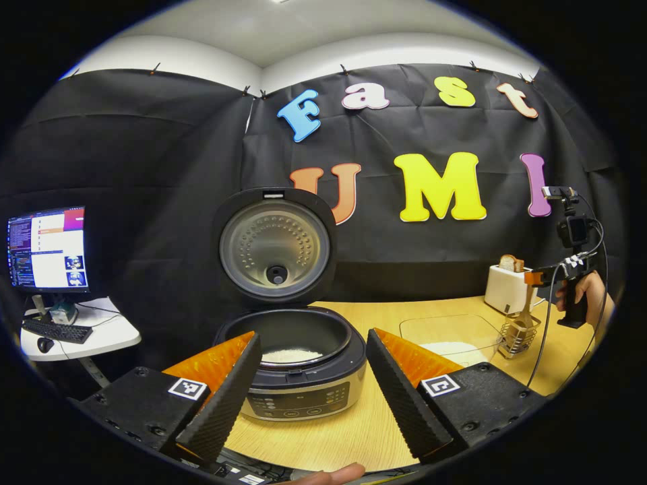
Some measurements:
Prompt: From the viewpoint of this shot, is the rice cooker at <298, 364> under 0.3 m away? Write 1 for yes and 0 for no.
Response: 1

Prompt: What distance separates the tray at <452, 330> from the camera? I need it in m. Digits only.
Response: 0.470

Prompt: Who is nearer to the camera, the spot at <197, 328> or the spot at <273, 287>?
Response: spot at <273, 287>

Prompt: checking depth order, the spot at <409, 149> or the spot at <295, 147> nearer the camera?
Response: spot at <409, 149>

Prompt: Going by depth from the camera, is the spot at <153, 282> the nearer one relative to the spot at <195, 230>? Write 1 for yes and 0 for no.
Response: 1

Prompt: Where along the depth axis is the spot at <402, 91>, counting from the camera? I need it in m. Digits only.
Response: 0.652

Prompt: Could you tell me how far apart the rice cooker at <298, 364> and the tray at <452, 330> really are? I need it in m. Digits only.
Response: 0.490

